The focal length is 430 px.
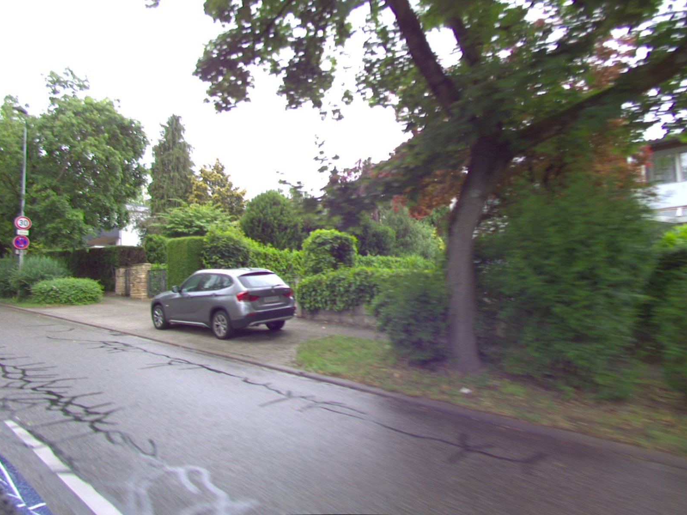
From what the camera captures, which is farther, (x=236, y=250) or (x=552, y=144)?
(x=236, y=250)

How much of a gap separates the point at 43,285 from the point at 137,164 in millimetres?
7827

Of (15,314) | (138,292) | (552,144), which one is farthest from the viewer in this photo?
(138,292)

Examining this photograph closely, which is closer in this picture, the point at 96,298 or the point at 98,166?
the point at 96,298

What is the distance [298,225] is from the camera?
20425 mm

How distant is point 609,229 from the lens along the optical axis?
4560mm

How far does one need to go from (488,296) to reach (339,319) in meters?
5.78

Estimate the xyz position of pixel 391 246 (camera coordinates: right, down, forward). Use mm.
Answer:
(2864, -655, 25604)

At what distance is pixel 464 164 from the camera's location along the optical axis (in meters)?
6.21

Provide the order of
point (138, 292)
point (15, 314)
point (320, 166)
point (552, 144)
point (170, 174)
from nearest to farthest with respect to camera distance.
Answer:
point (552, 144) < point (320, 166) < point (15, 314) < point (138, 292) < point (170, 174)

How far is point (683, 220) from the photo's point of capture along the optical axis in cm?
481

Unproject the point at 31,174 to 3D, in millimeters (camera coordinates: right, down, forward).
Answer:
(-15944, -4133, 21796)

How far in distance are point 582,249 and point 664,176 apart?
3.85 feet

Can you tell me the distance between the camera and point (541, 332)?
8334 mm

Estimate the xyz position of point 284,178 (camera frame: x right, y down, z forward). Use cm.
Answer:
(-91, -117, 656)

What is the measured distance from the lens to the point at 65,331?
10643mm

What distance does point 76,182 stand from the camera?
24.2 m

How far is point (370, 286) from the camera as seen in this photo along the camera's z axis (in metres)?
11.0

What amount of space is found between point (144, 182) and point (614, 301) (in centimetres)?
2438

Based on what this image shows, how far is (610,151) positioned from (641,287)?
569 centimetres

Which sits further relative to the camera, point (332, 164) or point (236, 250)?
point (236, 250)

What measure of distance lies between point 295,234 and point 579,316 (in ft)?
54.3

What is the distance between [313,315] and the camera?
12.4 metres
